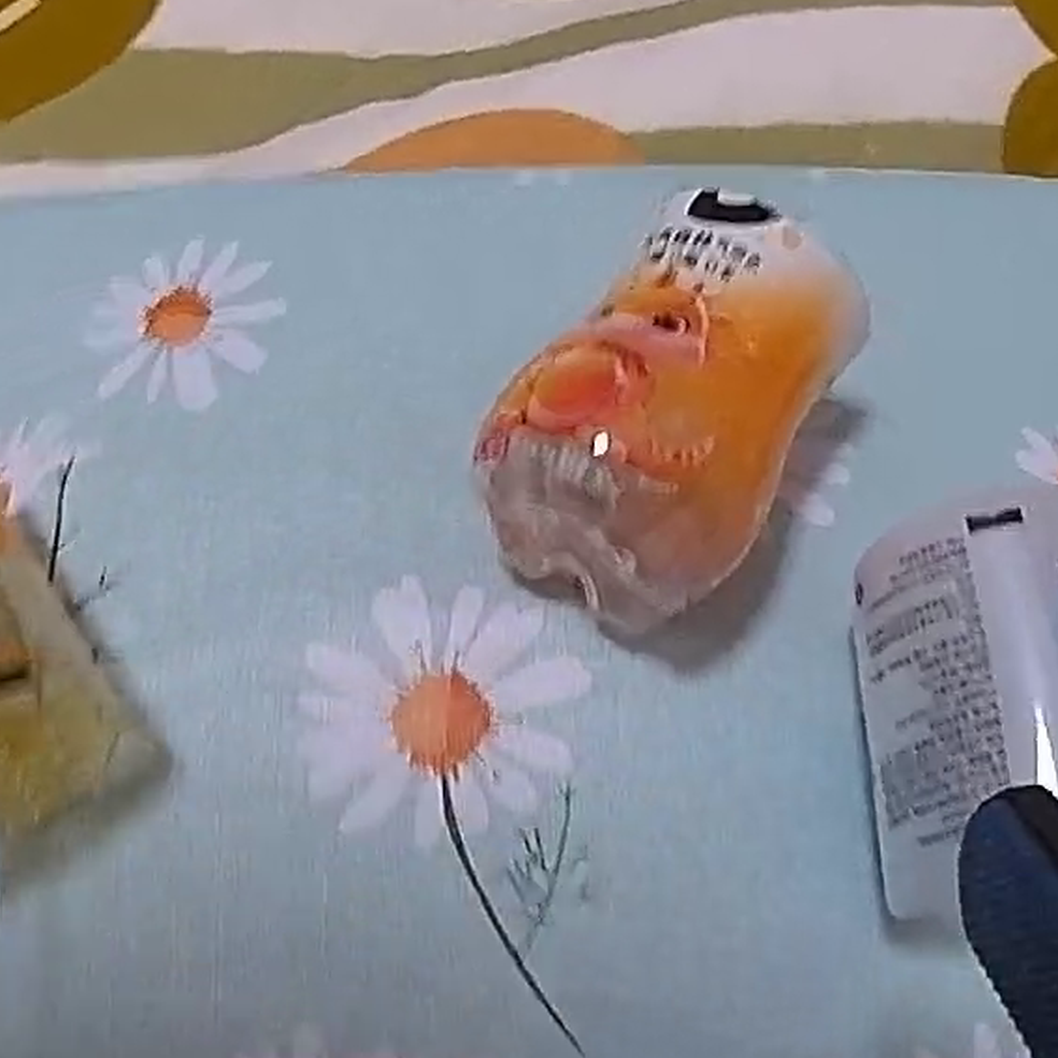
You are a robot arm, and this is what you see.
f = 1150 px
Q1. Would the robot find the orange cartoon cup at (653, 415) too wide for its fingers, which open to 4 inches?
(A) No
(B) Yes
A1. (A)

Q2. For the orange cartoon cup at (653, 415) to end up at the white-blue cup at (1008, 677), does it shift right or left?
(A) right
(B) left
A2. (A)

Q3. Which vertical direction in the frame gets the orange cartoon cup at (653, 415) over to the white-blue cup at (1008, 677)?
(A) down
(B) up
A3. (A)

